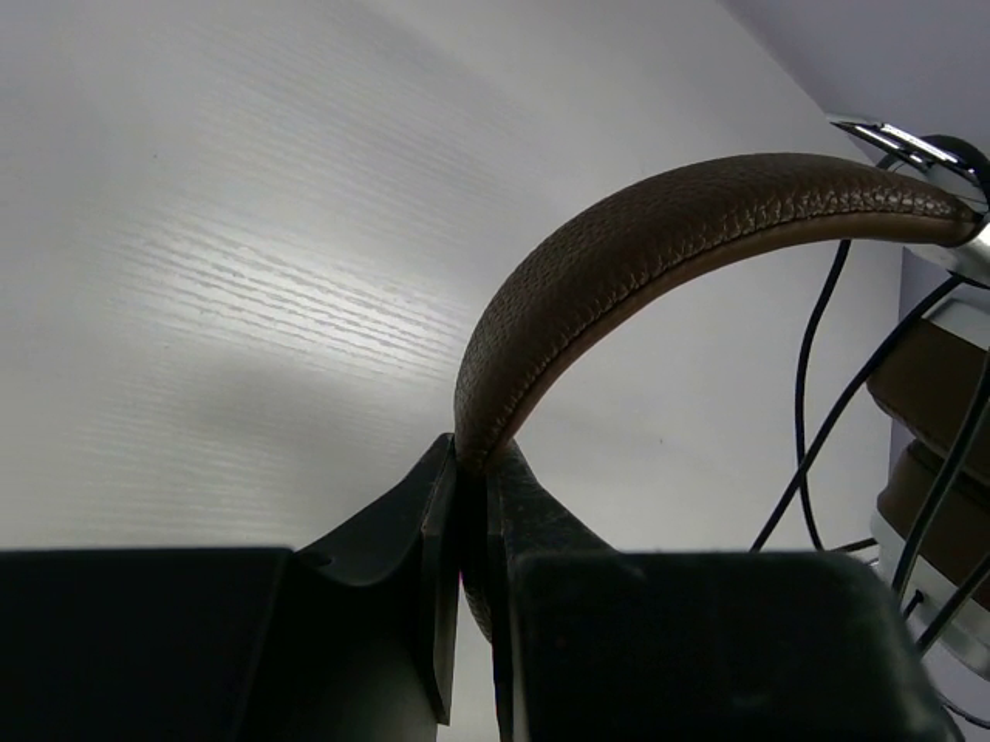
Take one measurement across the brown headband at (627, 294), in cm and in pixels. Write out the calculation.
Actual size ≈ 8.6 cm
Opposite edges: (460, 374), (885, 172)
Size in the image = sqrt((885 - 460)^2 + (374 - 172)^2) = 471 px
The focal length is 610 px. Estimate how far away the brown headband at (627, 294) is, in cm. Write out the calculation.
Distance = focal length * actual size / size in the image = 610 * 8.6 / 471 = 11.1 cm
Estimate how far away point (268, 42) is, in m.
0.260
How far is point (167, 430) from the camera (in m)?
0.232
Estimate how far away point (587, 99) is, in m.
0.380
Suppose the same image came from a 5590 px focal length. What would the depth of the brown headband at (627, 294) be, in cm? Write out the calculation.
Distance = focal length * actual size / size in the image = 5590 * 8.6 / 471 = 102.1 cm
